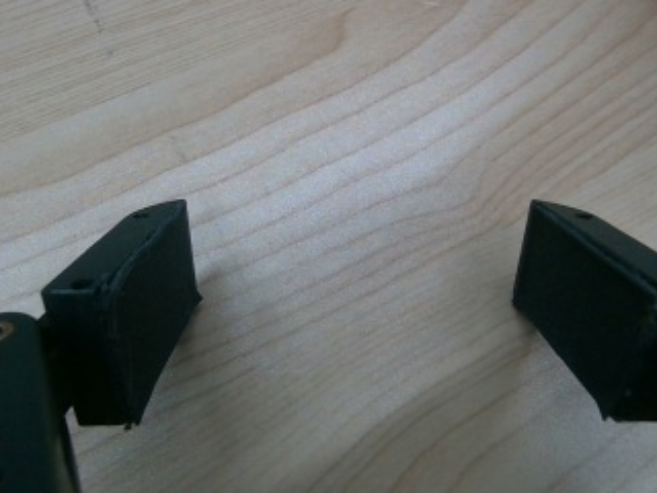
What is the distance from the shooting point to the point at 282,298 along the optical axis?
0.110 metres

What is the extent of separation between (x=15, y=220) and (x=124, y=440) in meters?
0.065

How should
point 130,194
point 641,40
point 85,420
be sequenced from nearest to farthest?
point 85,420 → point 130,194 → point 641,40

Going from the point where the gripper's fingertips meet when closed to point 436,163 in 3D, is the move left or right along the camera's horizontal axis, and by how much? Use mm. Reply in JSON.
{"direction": "right", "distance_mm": 25}

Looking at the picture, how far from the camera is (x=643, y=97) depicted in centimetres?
13.3

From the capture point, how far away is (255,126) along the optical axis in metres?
0.129

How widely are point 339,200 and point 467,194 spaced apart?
3.5 centimetres

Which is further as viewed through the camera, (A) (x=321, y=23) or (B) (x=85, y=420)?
(A) (x=321, y=23)

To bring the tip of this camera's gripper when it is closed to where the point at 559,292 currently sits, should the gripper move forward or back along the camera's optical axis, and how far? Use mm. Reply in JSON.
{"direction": "back", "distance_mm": 24}

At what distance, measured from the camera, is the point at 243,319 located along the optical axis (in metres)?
0.109

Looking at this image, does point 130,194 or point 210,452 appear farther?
point 130,194

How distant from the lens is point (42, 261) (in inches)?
4.47

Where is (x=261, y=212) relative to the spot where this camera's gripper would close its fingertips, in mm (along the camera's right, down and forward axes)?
(-23, -4, 11)

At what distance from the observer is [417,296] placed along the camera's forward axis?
11.1 centimetres

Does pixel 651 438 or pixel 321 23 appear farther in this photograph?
pixel 321 23

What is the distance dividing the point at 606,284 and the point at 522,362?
39 millimetres

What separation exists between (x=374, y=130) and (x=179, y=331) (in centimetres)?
7.6

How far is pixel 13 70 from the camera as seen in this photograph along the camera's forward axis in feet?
0.441

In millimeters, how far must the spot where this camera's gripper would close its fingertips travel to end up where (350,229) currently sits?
9

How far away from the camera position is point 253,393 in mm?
102

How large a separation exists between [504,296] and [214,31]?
0.118m

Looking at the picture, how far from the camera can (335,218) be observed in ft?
0.388

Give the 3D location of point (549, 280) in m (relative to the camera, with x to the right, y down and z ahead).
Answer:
(0.043, 0.007, 0.086)

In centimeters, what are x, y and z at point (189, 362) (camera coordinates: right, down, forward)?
(-3.3, 2.7, 10.5)

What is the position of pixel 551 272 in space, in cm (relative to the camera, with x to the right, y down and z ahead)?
(4.3, 0.5, 8.6)

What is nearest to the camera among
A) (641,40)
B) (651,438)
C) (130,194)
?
(651,438)
